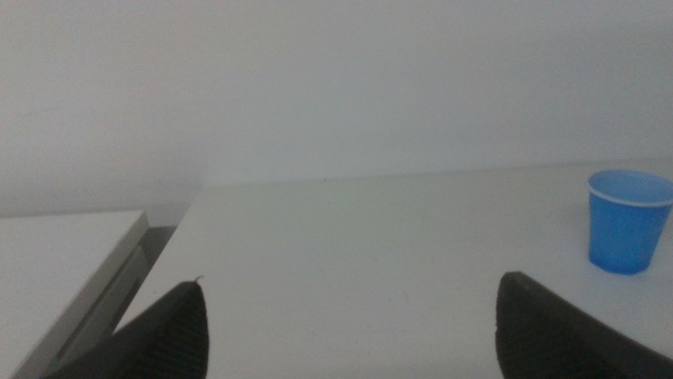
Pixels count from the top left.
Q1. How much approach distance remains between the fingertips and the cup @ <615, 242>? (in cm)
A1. It's 25.8 cm.

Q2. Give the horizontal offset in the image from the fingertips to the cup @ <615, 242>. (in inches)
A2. About 9.2 in right, I think.

